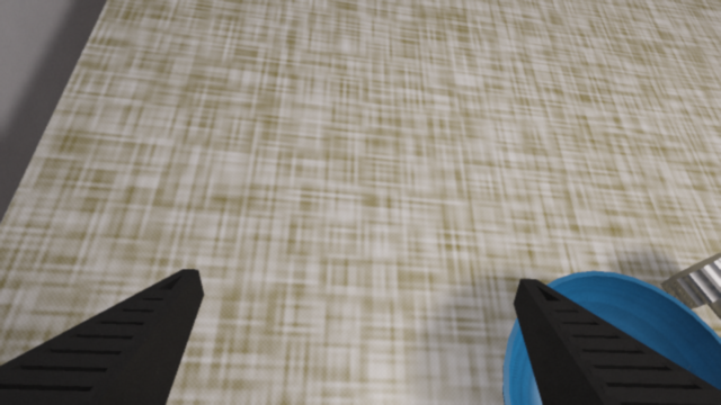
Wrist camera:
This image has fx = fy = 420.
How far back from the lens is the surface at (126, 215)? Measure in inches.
10.1in
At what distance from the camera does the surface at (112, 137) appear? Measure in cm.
28.0cm
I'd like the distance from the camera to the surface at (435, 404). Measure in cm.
23.2cm
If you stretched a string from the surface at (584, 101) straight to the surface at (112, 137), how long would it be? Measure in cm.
37.6cm
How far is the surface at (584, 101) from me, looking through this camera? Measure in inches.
14.7in
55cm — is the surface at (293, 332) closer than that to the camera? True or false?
true
